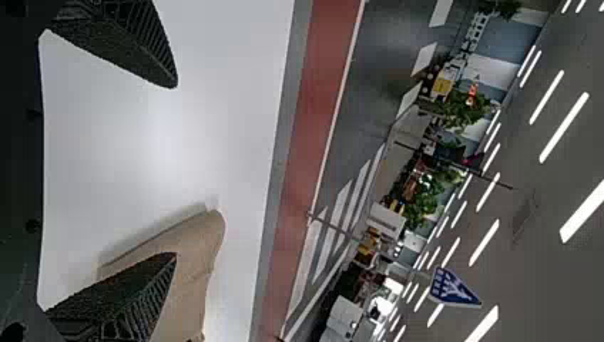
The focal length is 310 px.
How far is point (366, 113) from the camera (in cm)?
440.7
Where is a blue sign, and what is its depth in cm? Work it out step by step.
Location: (452, 294)
Edge pixels: (431, 283), (473, 293)
Size in pixels = √((473 - 431)² + (293 - 283)²) = 43 px
Physical size ≈ 41.3 cm
Distance from the camera = focal length · physical size / size in pixels = 310 · 41.3 / 43 = 297.7 cm
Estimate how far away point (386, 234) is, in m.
8.042
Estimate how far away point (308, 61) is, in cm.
225.6
